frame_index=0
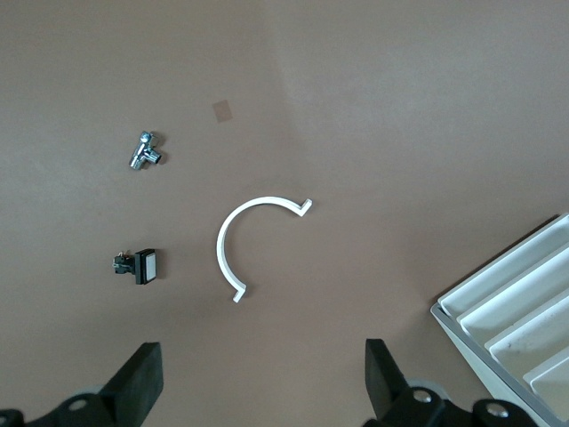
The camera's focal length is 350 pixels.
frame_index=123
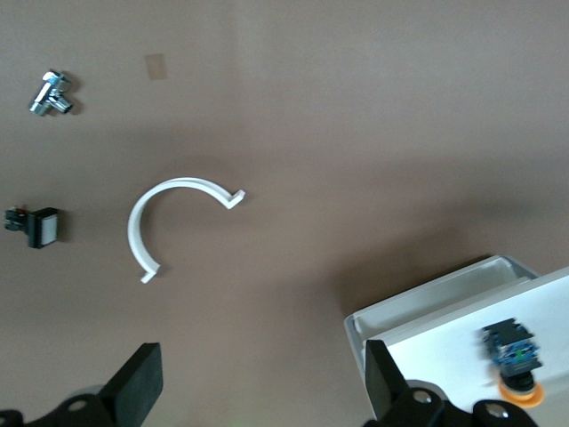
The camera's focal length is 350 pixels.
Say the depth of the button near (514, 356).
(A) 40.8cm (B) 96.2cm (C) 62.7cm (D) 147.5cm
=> A
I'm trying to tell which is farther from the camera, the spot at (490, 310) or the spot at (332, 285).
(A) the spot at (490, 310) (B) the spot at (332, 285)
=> B
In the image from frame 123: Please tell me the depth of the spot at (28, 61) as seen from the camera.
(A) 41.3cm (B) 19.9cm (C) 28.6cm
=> A
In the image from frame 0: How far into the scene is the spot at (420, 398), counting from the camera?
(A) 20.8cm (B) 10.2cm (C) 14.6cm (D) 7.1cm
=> B
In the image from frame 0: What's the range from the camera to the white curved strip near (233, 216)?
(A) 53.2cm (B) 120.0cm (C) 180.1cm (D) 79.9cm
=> A
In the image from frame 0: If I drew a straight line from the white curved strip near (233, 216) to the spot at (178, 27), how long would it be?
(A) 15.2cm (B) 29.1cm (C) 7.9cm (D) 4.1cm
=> B
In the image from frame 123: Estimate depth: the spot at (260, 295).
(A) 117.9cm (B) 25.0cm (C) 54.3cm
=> C
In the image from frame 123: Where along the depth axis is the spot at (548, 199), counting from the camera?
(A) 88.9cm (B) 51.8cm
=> B
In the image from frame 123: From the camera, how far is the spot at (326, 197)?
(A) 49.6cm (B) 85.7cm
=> A
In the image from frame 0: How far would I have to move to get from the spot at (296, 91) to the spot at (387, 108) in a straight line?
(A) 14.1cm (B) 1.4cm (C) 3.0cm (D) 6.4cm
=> A
